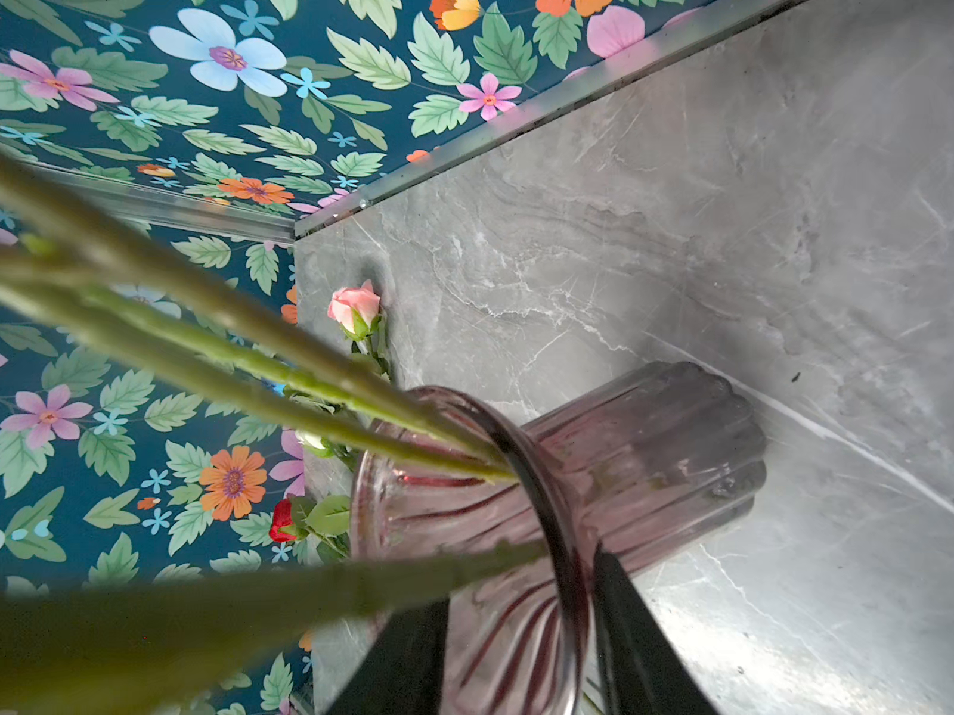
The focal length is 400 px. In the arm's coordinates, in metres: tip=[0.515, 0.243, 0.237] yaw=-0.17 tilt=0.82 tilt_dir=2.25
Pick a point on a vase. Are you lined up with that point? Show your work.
Vase: pixel (536, 495)
Where the gripper would land, going straight down: (718, 442)
Offset right in the image ≈ 0.002 m
Offset up in the image ≈ 0.016 m (measured in the arm's xy plane; from this camera angle, the point appears below the landing spot)
Image right, in the arm's axes = (cos(yaw), sin(yaw)) = (cos(-0.17), sin(-0.17)) = (0.986, -0.169)
Image up, in the arm's axes = (-sin(yaw), cos(yaw)) = (0.169, 0.986)
Move = offset right × image right + offset up × image up = 0.002 × (0.986, -0.169) + 0.016 × (0.169, 0.986) = (0.005, 0.015) m
New position = tip + move = (0.515, 0.243) + (0.005, 0.015) = (0.520, 0.258) m
Distance to move = √(0.005² + 0.015²) = 0.016 m
Lined up (within 0.02 m)? 0.016 < 0.02, so yes
